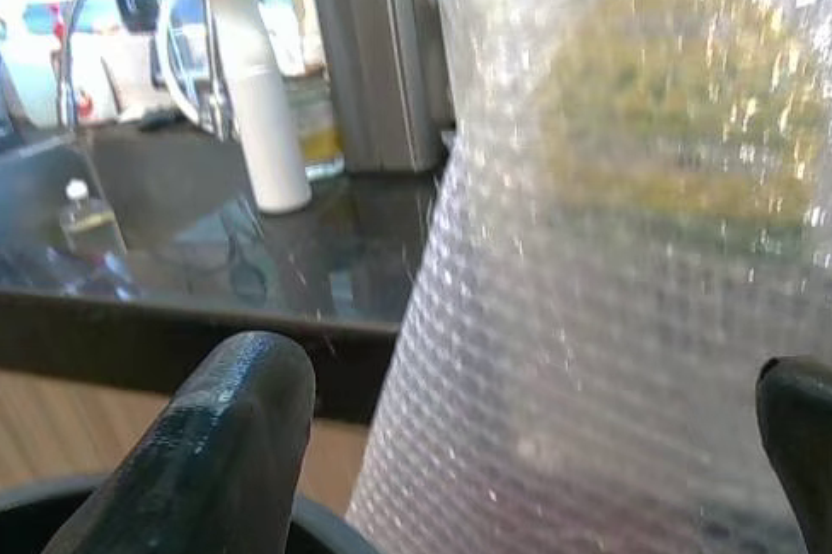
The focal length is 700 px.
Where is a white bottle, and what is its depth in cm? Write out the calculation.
Position in the image: (261, 113)
Opposite edges: (229, 90), (280, 77)
Size in pixels = √((280 - 229)² + (90 - 77)²) = 53 px
Physical size ≈ 5.0 cm
Depth = focal length · physical size / size in pixels = 700 · 5.0 / 53 = 66.0 cm
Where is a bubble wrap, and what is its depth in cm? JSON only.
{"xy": [568, 491], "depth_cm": 23.0}
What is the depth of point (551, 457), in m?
0.229
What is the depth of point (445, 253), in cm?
23.4
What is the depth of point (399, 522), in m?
0.270
